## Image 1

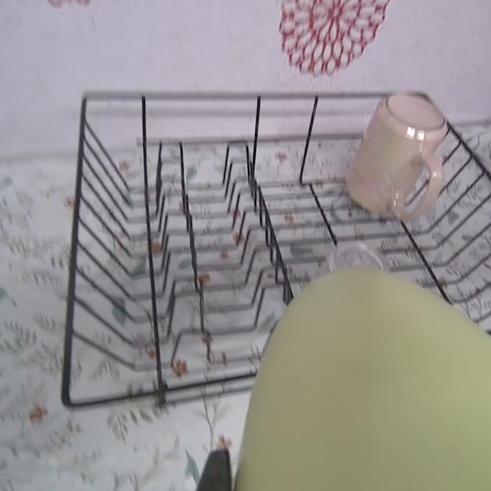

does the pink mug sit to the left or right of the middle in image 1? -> right
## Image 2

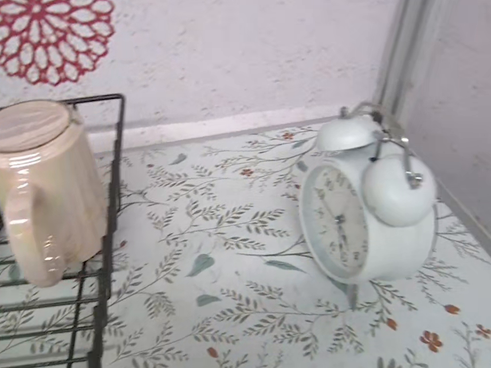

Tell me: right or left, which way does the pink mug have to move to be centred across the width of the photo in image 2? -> right
